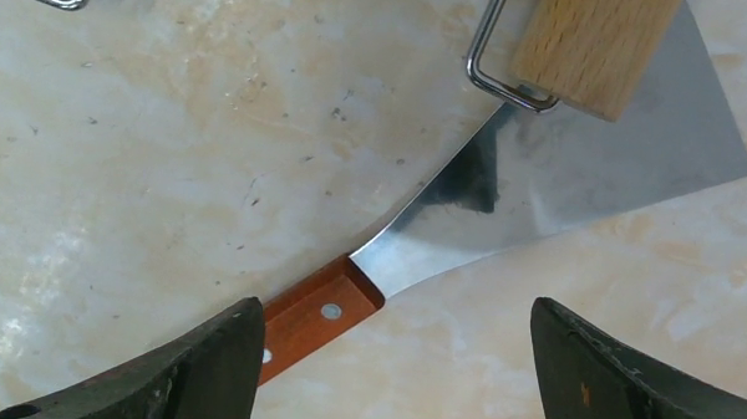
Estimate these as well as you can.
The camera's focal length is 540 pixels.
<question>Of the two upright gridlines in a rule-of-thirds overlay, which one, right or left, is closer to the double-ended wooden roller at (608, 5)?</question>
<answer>right</answer>
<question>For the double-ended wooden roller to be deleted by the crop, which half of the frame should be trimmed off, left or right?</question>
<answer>right</answer>
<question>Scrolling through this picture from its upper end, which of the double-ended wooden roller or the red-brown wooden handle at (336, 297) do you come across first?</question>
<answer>the double-ended wooden roller</answer>
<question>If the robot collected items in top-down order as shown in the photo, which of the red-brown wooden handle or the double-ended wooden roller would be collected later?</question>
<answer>the red-brown wooden handle</answer>
